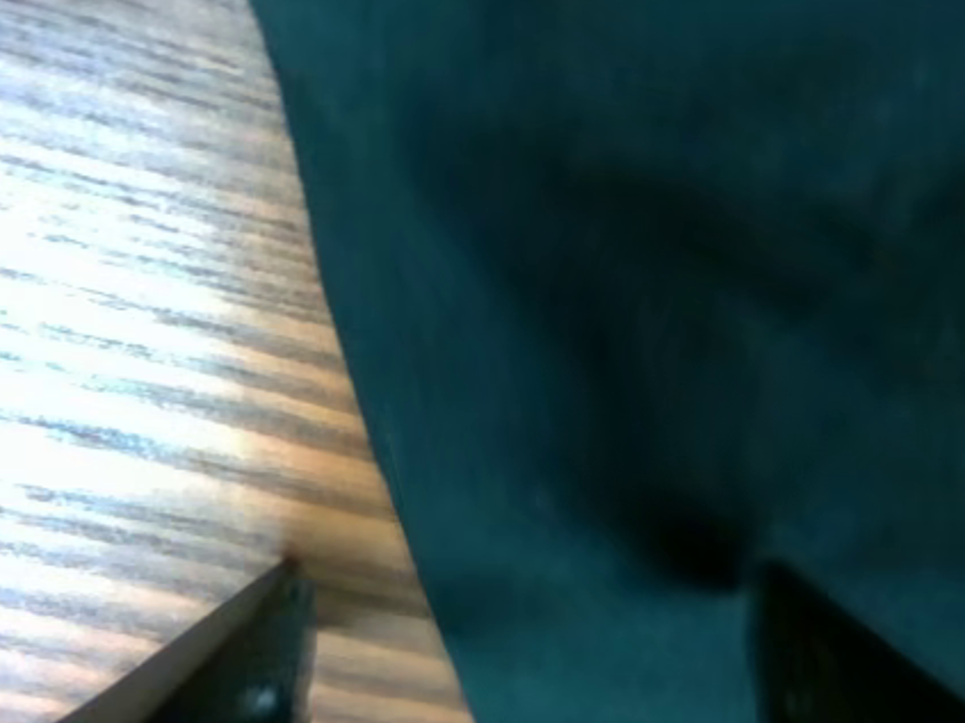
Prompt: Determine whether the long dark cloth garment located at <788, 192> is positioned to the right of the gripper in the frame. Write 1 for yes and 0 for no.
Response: 1

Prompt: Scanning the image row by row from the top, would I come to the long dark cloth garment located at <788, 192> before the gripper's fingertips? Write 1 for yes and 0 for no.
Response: 1

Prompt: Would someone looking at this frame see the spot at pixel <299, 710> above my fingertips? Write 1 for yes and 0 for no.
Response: 0

